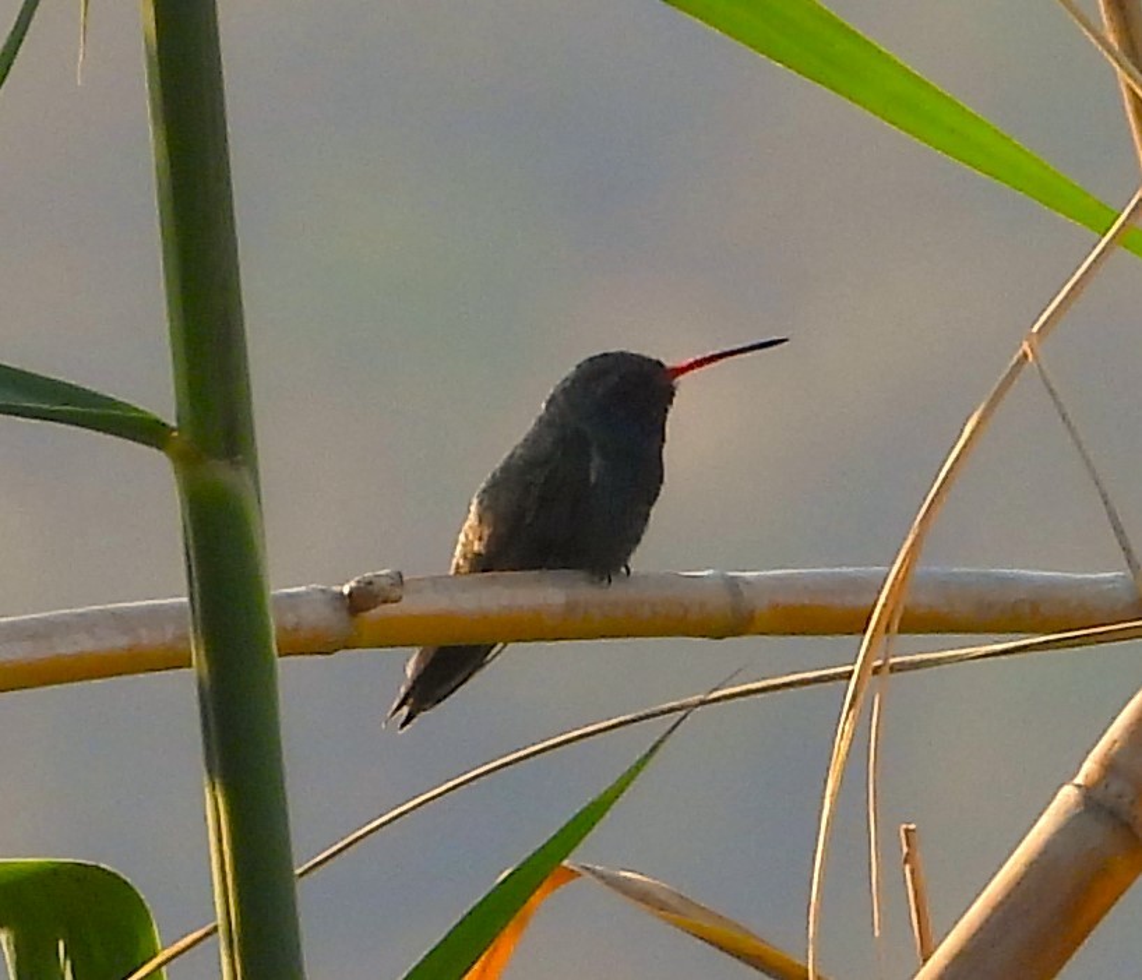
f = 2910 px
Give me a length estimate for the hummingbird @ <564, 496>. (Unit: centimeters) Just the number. 8.7
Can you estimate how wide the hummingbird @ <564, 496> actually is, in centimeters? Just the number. 2.5
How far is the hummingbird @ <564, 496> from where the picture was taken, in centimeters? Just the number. 46.0
